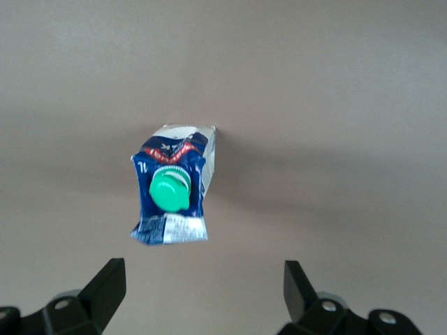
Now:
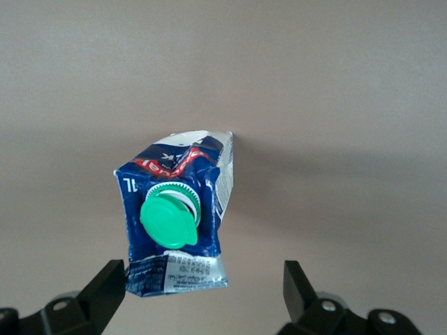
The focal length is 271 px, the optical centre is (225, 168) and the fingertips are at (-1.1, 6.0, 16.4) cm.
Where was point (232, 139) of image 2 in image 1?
[215, 133]
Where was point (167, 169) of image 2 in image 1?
[167, 156]
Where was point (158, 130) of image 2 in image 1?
[153, 122]
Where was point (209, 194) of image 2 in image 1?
[197, 176]
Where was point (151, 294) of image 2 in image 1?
[154, 244]
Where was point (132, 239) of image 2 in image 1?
[143, 205]
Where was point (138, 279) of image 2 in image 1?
[145, 232]
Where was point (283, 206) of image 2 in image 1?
[254, 189]
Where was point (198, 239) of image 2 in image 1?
[189, 205]
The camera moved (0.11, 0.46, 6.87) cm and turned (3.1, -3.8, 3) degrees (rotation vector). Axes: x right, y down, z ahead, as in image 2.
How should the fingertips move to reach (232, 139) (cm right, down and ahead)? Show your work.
Match in image 1: (215, 133)
Lens distortion: small
With the camera's turn undone = (215, 133) rotated by (-3.1, 3.8, -3) degrees = (232, 148)
Disparity in y = 148 − 139 = 9 px, too small to triangulate
Depth by eye ≈ 31.9 cm
Right of the camera = (x − centre x) × depth ÷ focal length = (232 − 225) × 31.9 ÷ 271 = 0.8 cm
Down from the camera = (y − centre y) × depth ÷ focal length = (139 − 168) × 31.9 ÷ 271 = -3.4 cm
From the fingertips = (right, down, depth) − fingertips = (0.8, -3.4, 31.9) − (-1.1, 6.0, 16.4) = (1.9, -9.4, 15.5) cm
Between the fingers? no
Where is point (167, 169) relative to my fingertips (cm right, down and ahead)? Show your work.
Match in image 1: (167, 156)
Lens distortion: small
With the camera's turn undone = (167, 156) rotated by (-3.1, 3.8, -3) degrees = (185, 173)
Disparity in x = 185 − 167 = 18 px
Pixels from centre = 185 − 225 = -40 px
Depth = (focal length × move right − pixels from centre × move ahead) ÷ disparity = (271 × 0.11 − (-40) × 6.87) ÷ 18 = (29.81 − (-274.8)) ÷ 18 = 304.61 ÷ 18 = 16.9 cm
Right of the camera = (x − centre x) × depth ÷ focal length = (167 − 225) × 16.9 ÷ 271 = -3.6 cm
Down from the camera = (y − centre y) × depth ÷ focal length = (169 − 168) × 16.9 ÷ 271 = 0.1 cm
From the fingertips = (right, down, depth) − fingertips = (-3.6, 0.1, 16.9) − (-1.1, 6.0, 16.4) = (-2.5, -5.9, 0.5) cm
Between the fingers? no
